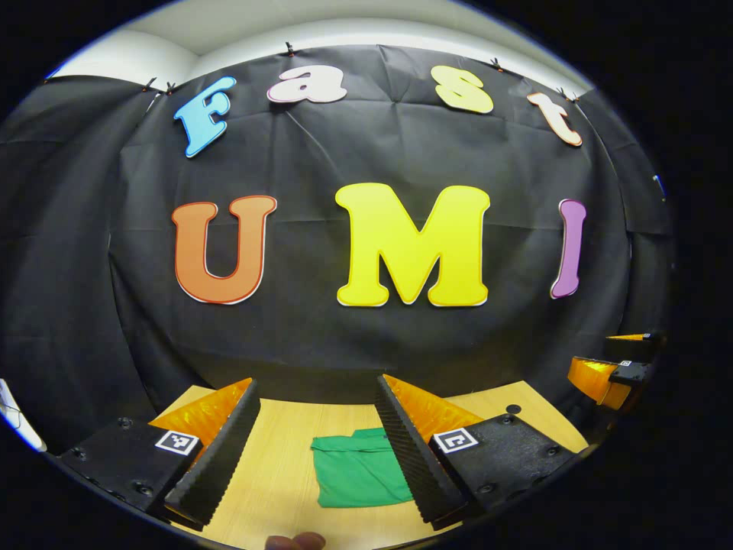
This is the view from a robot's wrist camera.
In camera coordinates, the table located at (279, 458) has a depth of 0.35 m.
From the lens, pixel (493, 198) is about 0.51 m away.
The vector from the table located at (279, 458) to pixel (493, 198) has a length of 0.82 m.
